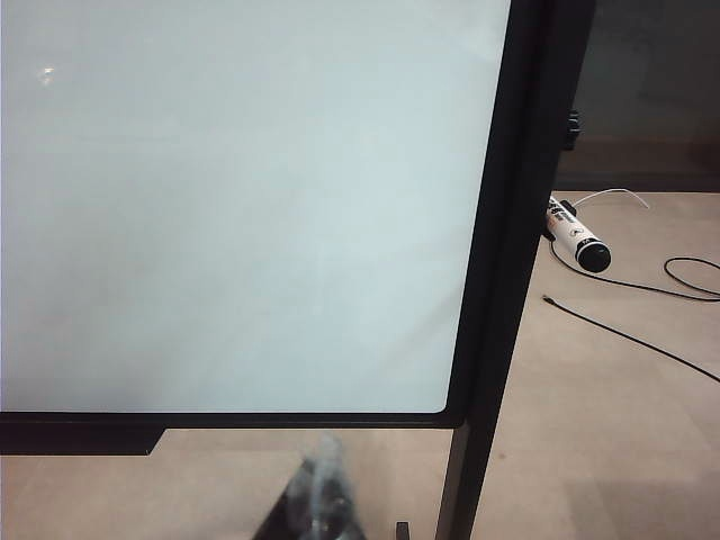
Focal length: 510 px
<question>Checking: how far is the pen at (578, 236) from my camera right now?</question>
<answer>About 26.3 centimeters.</answer>
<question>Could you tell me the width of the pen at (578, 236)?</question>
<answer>About 1.4 centimeters.</answer>
